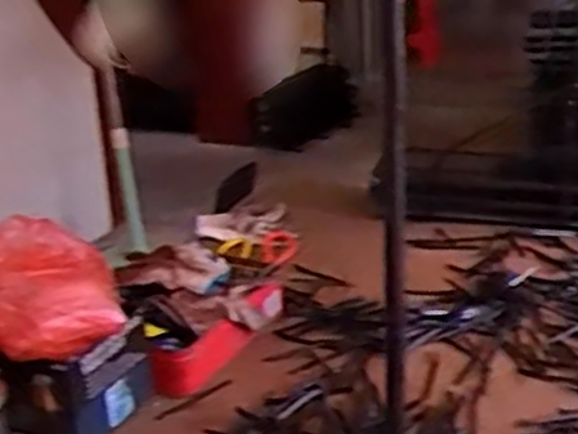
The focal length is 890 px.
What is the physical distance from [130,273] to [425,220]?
1.759 ft

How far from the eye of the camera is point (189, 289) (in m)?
1.07

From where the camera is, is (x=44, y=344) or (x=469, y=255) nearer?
(x=44, y=344)

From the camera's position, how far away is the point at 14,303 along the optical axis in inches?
34.01

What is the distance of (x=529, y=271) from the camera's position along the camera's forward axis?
4.016 ft

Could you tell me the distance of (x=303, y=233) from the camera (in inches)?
57.43

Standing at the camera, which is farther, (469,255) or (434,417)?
(469,255)

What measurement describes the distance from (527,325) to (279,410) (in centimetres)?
34.3

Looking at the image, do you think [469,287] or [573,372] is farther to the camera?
[469,287]

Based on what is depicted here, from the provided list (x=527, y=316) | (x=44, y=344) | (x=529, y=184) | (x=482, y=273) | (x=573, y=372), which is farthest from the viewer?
(x=529, y=184)

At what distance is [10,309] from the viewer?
2.825 ft

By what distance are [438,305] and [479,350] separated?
0.349 ft

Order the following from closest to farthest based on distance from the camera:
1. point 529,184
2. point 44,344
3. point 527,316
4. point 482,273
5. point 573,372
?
point 44,344 → point 573,372 → point 527,316 → point 482,273 → point 529,184

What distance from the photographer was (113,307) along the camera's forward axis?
92.4 centimetres

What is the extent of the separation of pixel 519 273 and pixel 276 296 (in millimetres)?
346

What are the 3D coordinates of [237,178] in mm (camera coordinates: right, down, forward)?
(-84, -63, 1474)

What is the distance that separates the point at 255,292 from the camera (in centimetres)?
110.0

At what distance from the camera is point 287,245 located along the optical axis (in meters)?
1.34

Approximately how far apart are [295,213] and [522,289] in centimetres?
49.3

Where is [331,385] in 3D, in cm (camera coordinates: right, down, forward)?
(4.8, 18.8, 99.7)

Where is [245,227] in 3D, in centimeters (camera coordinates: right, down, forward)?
(-6.7, 1.6, 139.5)

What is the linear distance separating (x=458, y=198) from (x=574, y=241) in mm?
201

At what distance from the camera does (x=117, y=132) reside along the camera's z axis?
228.6 cm
